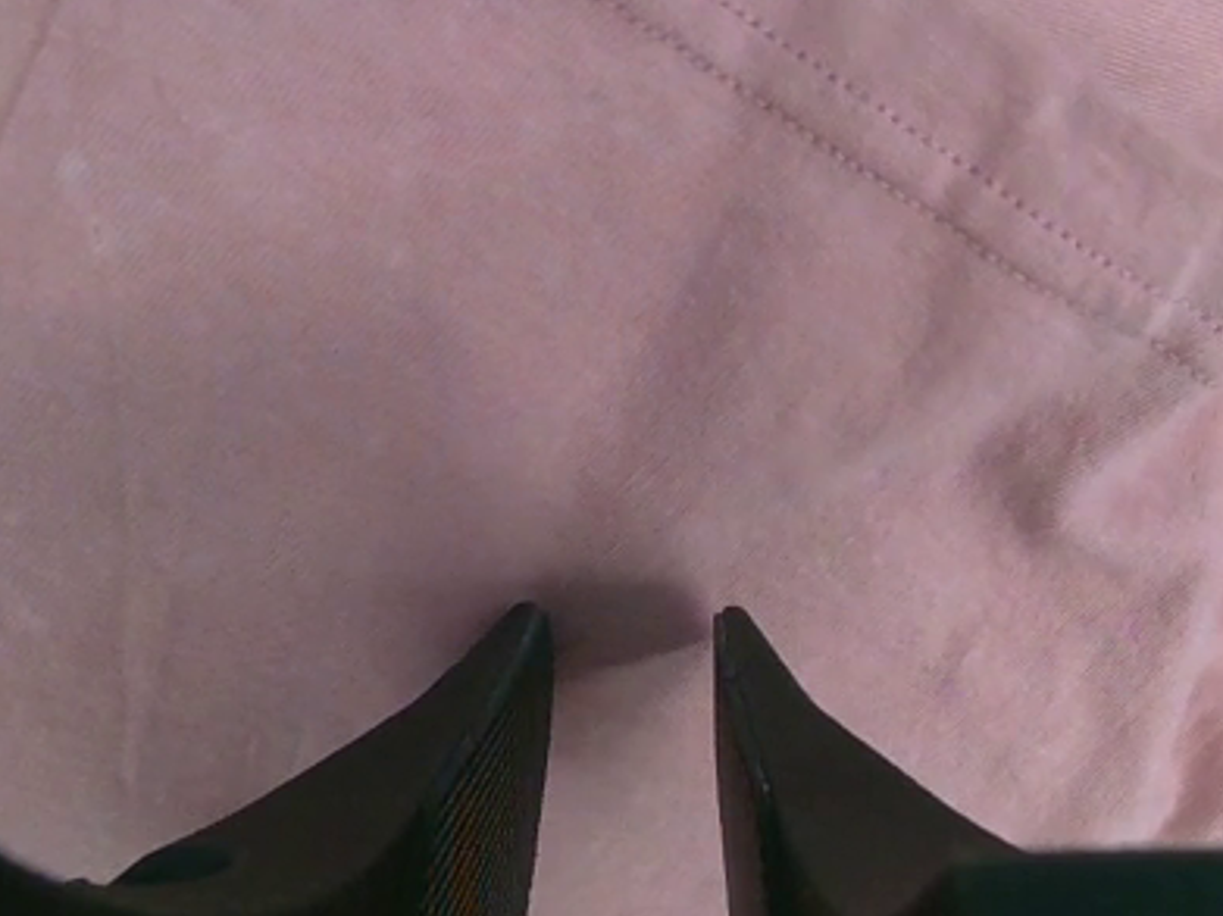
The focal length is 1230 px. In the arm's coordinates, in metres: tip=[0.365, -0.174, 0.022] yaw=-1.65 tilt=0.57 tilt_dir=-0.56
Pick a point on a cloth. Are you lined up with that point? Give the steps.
Cloth: pixel (517, 192)
Where the gripper would land: (611, 616)
Error right in the image ≈ -0.009 m
Error up in the image ≈ 0.053 m
Image right, in the arm's axes = (cos(yaw), sin(yaw)) = (cos(-1.65), sin(-1.65)) = (-0.079, -0.997)
Image up, in the arm's axes = (-sin(yaw), cos(yaw)) = (0.997, -0.079)
Move = error right × image right + error up × image up = -0.009 × (-0.079, -0.997) + 0.053 × (0.997, -0.079) = (0.054, 0.005) m
Target = tip + move = (0.365, -0.174) + (0.054, 0.005) = (0.419, -0.169) m
Distance to move = √(0.054² + 0.005²) = 0.054 m
Lined up (within 0.02 m)? 0.054 ≥ 0.02, so no
